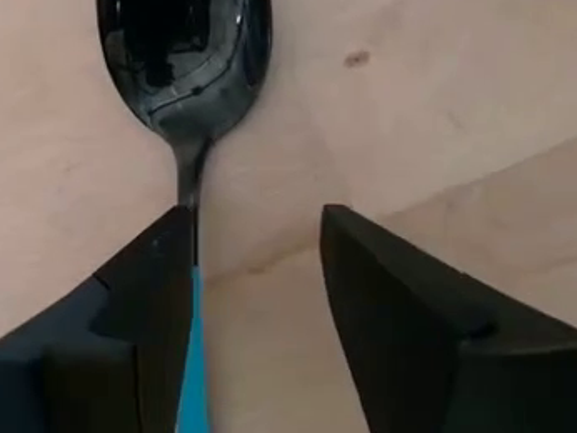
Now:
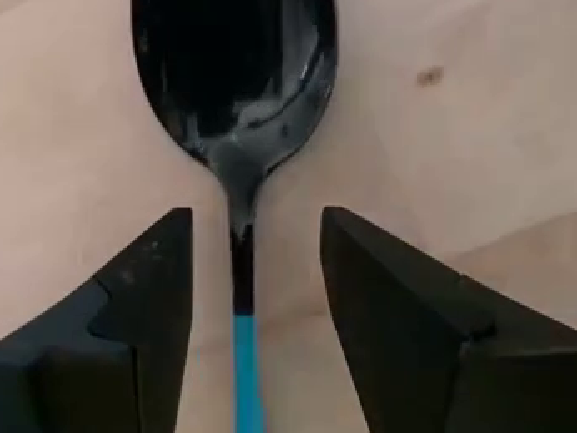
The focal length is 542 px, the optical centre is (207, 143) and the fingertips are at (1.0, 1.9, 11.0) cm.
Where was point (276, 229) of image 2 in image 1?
[220, 191]
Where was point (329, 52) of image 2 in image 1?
[265, 35]
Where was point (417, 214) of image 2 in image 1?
[349, 177]
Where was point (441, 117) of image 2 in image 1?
[368, 93]
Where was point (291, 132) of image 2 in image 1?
[232, 106]
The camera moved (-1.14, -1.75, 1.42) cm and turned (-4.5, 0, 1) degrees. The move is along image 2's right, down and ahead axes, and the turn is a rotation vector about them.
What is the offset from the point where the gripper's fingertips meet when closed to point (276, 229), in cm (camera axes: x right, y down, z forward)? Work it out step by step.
In image 1: (220, 191)
Lens distortion: small
Without the rotation = (220, 191) rotated by (4.5, 0, -1) degrees = (220, 148)
Disparity in y = 148 - 229 = -81 px
Pixels from centre = 148 - 143 = 5 px
Depth = (focal length * move down - pixels from centre * move ahead) / disparity = (542 * (-1.75) - 5 * 1.42) / (-81) = (-948.5 - 7.1) / (-81) = -955.6 / (-81) = 11.8 cm
Right of the camera = (x - centre x) * depth / focal length = (276 - 207) * 11.8 / 542 = 1.5 cm
Down from the camera = (y - centre y) * depth / focal length = (229 - 143) * 11.8 / 542 = 1.9 cm
From the fingertips = (right, down, depth) - fingertips = (1.5, 1.9, 11.8) - (1.0, 1.9, 11.0) = (0.5, 0.0, 0.8) cm
If I closed now, would that point be between the fingertips? maybe
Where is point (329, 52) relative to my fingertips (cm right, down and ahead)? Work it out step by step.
In image 1: (265, 35)
Lens distortion: small
Without the rotation = (265, 35) rotated by (4.5, 0, -1) degrees = (264, -11)
Disparity in x = 264 - 329 = -65 px
Pixels from centre = 264 - 207 = 57 px
Depth = (focal length * move right - pixels from centre * move ahead) / disparity = (542 * (-1.14) - 57 * 1.42) / (-65) = (-617.88 - 80.94) / (-65) = -698.82 / (-65) = 10.8 cm
Right of the camera = (x - centre x) * depth / focal length = (329 - 207) * 10.8 / 542 = 2.4 cm
Down from the camera = (y - centre y) * depth / focal length = (52 - 143) * 10.8 / 542 = -1.8 cm
From the fingertips = (right, down, depth) - fingertips = (2.4, -1.8, 10.8) - (1.0, 1.9, 11.0) = (1.4, -3.7, -0.2) cm
If I closed now, would that point be between the fingertips? no
